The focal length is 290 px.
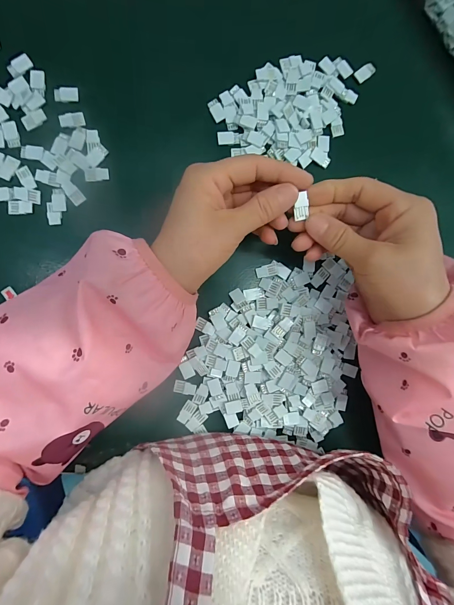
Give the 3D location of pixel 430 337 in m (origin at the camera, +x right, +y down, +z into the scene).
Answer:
(0.133, 0.023, 0.190)

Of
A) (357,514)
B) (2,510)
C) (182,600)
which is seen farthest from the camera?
(357,514)

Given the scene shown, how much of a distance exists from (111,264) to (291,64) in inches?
10.41

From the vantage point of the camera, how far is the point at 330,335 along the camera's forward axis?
0.912 ft

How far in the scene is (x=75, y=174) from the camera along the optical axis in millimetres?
263

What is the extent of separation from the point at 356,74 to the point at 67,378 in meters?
0.37

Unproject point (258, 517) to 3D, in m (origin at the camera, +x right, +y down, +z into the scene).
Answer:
(0.022, 0.146, 0.197)

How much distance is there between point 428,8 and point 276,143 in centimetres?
20.4

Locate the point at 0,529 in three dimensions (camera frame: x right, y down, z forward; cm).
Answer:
(-14.2, 14.2, 18.1)

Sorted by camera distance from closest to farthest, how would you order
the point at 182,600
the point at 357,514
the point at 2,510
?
the point at 182,600 < the point at 2,510 < the point at 357,514

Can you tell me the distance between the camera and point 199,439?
0.26 m

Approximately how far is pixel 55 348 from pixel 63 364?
0.040 feet

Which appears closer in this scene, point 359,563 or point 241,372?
point 359,563

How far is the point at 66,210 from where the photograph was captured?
265 mm

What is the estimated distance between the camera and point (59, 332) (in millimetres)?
189

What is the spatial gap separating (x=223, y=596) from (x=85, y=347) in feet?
0.52

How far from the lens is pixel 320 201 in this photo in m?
0.22

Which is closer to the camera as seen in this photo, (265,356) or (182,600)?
(182,600)

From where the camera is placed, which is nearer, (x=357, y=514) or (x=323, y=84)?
(x=357, y=514)

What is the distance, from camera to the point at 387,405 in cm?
22.2

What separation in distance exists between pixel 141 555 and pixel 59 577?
3.9cm

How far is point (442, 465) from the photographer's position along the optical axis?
212mm

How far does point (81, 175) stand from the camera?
264mm
